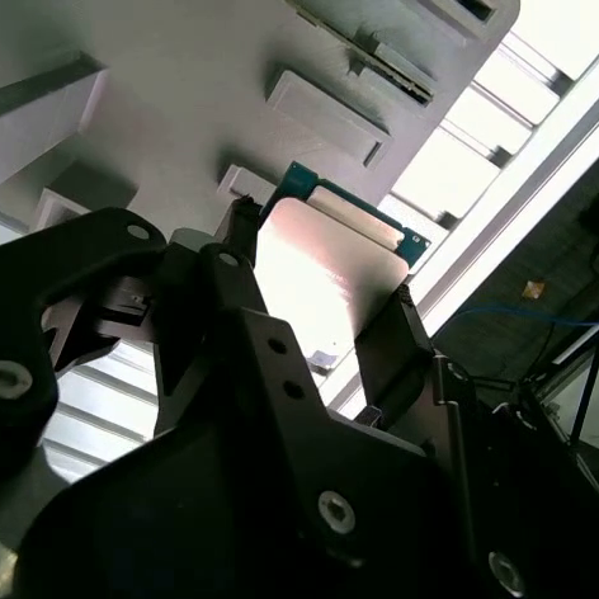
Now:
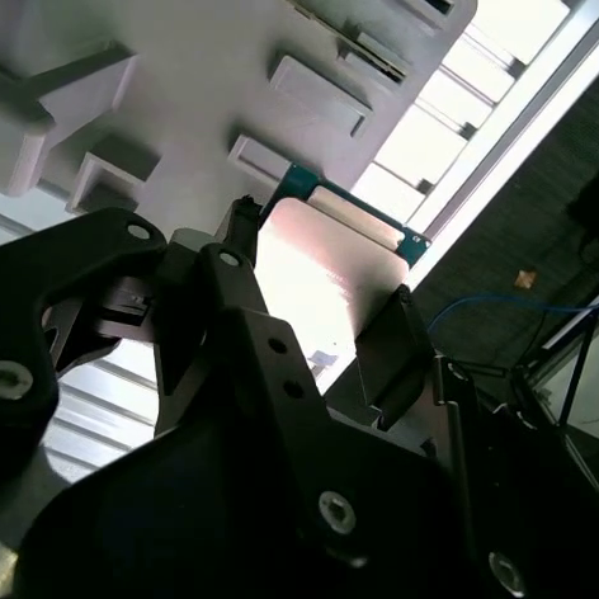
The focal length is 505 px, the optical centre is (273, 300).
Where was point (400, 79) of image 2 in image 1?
[425, 99]
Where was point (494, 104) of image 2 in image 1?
[533, 127]
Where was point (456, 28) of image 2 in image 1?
[494, 38]
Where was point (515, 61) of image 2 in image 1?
[561, 76]
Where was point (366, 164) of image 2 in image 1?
[381, 195]
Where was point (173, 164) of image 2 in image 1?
[153, 196]
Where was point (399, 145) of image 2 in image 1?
[420, 173]
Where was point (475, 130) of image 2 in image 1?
[509, 156]
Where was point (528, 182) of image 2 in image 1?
hidden
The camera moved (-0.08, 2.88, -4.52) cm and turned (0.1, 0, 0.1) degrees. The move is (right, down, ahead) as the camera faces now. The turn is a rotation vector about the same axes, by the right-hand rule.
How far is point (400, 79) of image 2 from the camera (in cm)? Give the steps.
In image 1: (425, 99)
Lens distortion: small
Corrected for the turn = (425, 99) rotated by (-0.1, 0, -0.1) degrees = (425, 100)
Shift in x = 425 - 400 = 25 px
Pixels from centre = 425 - 273 = 152 px
Depth = (focal length * move right - pixels from centre * move ahead) / shift = (505 * (-0.08) - 152 * (-4.52)) / 25 = (-40.4 - (-687.04)) / 25 = 646.64 / 25 = 25.9 cm
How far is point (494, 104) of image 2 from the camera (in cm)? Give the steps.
In image 1: (533, 127)
Lens distortion: small
Corrected for the turn = (533, 127) rotated by (-0.1, 0, -0.1) degrees = (533, 128)
Shift in x = 533 - 494 = 39 px
Pixels from centre = 533 - 273 = 260 px
Depth = (focal length * move right - pixels from centre * move ahead) / shift = (505 * (-0.08) - 260 * (-4.52)) / 39 = (-40.4 - (-1175.2)) / 39 = 1134.8 / 39 = 29.1 cm
